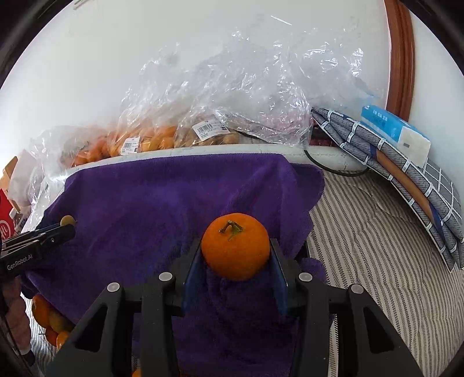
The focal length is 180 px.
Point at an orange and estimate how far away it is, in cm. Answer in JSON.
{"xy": [235, 248], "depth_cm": 9.2}
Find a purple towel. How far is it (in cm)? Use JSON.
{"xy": [139, 214], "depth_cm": 18.5}
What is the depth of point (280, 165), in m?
0.186
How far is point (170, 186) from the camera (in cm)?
21.1
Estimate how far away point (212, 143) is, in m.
0.256
